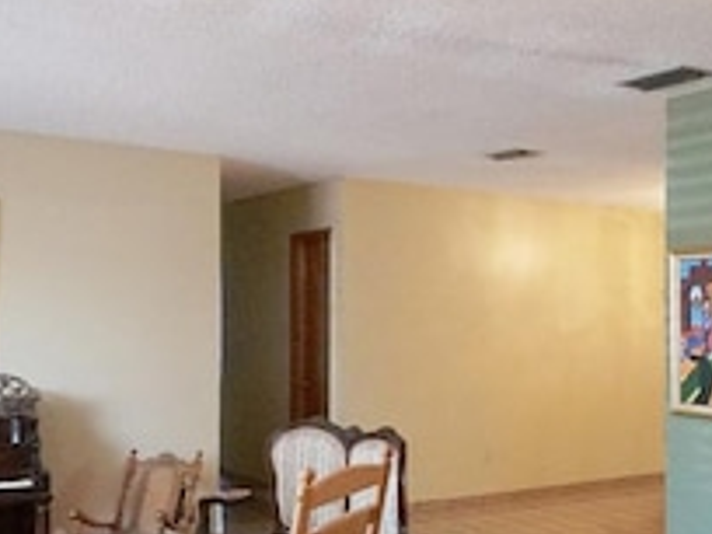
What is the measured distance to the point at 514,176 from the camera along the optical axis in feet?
21.6

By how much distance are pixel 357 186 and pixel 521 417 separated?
2192 mm

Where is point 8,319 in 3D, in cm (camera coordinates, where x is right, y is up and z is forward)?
(-177, -29, 551)

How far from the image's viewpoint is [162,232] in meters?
5.92

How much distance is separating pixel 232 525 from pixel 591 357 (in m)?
3.13

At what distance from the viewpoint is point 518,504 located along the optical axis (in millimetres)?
7228

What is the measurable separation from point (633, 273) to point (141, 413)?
427 centimetres

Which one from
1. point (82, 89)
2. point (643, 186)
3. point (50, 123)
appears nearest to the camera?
point (82, 89)

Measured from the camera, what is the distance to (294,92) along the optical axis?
4.39 metres

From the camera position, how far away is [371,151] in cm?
585

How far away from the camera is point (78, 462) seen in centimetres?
564

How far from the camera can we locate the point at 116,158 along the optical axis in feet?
19.1

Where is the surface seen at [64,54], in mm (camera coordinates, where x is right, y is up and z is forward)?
(-1042, 778, 3938)

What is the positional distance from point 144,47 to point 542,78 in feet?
4.94

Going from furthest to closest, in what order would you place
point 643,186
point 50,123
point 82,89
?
point 643,186
point 50,123
point 82,89

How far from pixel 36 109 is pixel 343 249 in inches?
98.2

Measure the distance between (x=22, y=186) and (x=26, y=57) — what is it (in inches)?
66.0

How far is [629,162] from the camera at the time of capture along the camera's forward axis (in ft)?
19.3

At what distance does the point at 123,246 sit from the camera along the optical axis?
5.81 metres

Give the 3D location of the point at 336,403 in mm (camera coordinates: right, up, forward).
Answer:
(-96, -968, 6975)

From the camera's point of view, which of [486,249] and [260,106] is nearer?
[260,106]

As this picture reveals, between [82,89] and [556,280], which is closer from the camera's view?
[82,89]

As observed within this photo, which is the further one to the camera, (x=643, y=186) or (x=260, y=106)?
(x=643, y=186)
